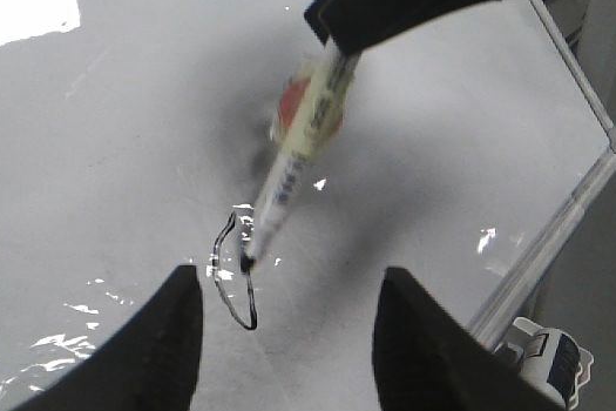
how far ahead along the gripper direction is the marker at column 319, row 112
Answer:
119 mm
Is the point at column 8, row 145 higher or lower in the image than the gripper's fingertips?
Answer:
higher
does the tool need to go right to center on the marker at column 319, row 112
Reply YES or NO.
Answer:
YES
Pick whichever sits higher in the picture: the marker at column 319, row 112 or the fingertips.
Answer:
the marker at column 319, row 112
